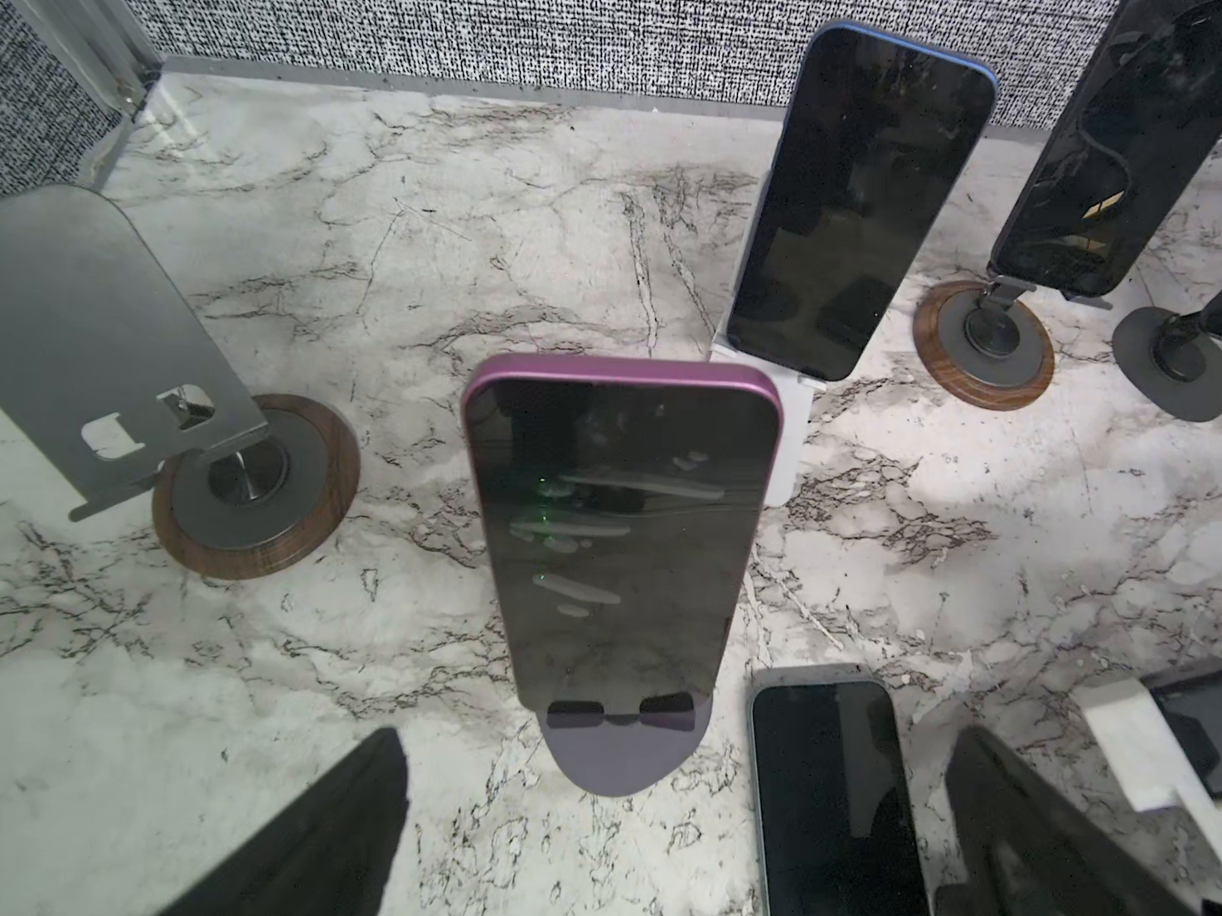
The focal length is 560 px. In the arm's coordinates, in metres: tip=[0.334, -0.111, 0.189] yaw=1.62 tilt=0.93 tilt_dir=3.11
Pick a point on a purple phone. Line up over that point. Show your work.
Purple phone: pixel (613, 526)
Where the gripper would land: (626, 747)
Error right in the image: about -0.012 m
Error up in the image: about 0.050 m
Image right, in the arm's axes = (cos(yaw), sin(yaw)) = (cos(1.62), sin(1.62)) = (-0.049, 0.999)
Image up, in the arm's axes = (-sin(yaw), cos(yaw)) = (-0.999, -0.049)
Move = error right * image right + error up * image up = -0.012 * (-0.049, 0.999) + 0.050 * (-0.999, -0.049) = (-0.049, -0.014) m
New position = tip + move = (0.334, -0.111) + (-0.049, -0.014) = (0.285, -0.125) m
Length of the move = sqrt((-0.049)^2 + (-0.014)^2) = 0.051 m
Lined up to begin with (within 0.02 m)? 0.051 >= 0.02, so no
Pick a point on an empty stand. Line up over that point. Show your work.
Empty stand: pixel (72, 321)
Where the gripper would land: (626, 747)
Error right in the image: about -0.208 m
Error up in the image: about 0.131 m
Image right, in the arm's axes = (cos(yaw), sin(yaw)) = (cos(1.62), sin(1.62)) = (-0.049, 0.999)
Image up, in the arm's axes = (-sin(yaw), cos(yaw)) = (-0.999, -0.049)
Move = error right * image right + error up * image up = -0.208 * (-0.049, 0.999) + 0.131 * (-0.999, -0.049) = (-0.121, -0.214) m
New position = tip + move = (0.334, -0.111) + (-0.121, -0.214) = (0.213, -0.325) m
Length of the move = sqrt((-0.121)^2 + (-0.214)^2) = 0.246 m
Lined up to begin with (within 0.02 m)? 0.246 >= 0.02, so no
